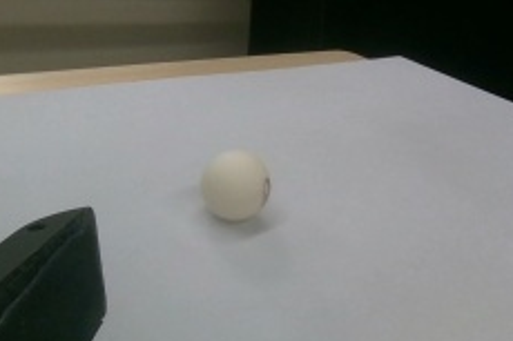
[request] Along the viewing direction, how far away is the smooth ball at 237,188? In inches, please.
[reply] 10 inches.
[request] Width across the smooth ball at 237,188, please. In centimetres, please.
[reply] 4 centimetres.
